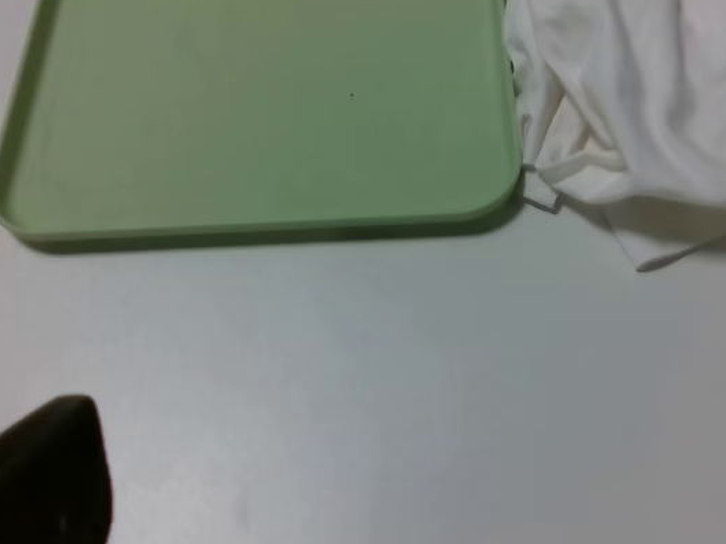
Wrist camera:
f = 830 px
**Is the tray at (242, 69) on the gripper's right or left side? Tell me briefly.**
From what I can see, left.

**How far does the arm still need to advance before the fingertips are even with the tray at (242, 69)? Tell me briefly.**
0.315 metres or so.

